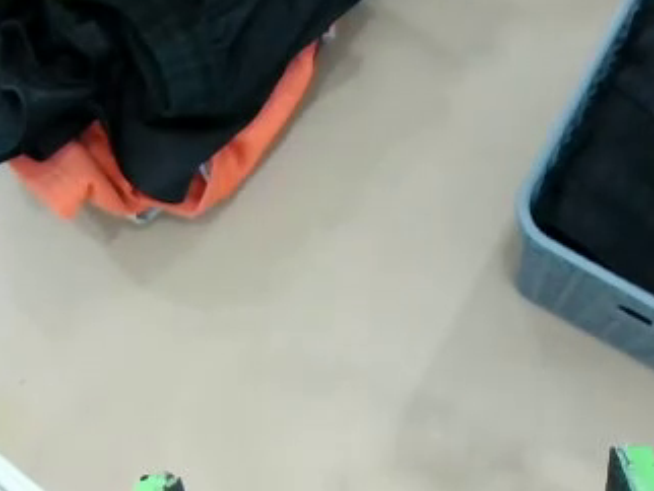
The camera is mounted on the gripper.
### The orange T-shirt at (248, 147): less than 900 millimetres from camera? True or false?
True

### Find the distance between the spot at pixel (131, 104) and the camera.
442 millimetres

### Distance from the orange T-shirt at (248, 147) to the spot at pixel (500, 157)?
164 millimetres

### Let me know the depth of the spot at pixel (307, 309).
461 millimetres

### How far off is the spot at pixel (165, 343) from the spot at pixel (131, 104)?
152 millimetres

### Is the spot at pixel (370, 431) out past 600 millimetres from the camera? True or false?
False

